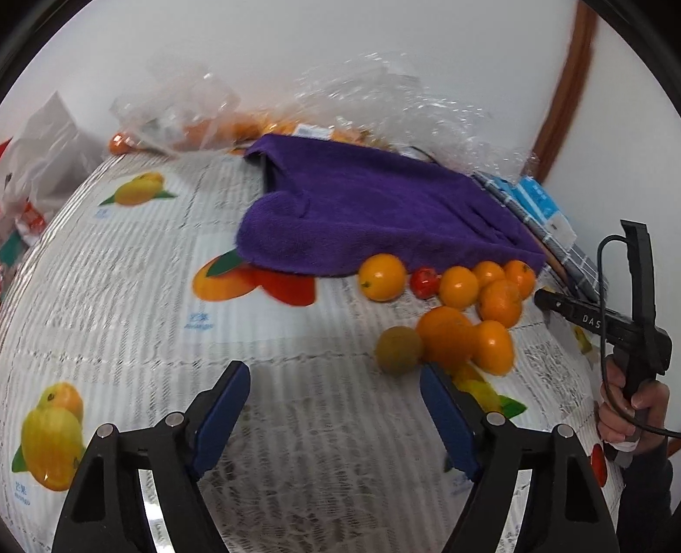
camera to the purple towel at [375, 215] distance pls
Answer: Roughly 26.1 cm.
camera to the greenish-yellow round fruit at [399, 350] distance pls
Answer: Roughly 13.4 cm.
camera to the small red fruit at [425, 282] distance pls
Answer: Roughly 18.8 cm.
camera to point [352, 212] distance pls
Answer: Roughly 25.2 cm.
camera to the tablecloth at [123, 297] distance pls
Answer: Roughly 12.7 cm.
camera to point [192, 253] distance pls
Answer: Roughly 16.9 cm.
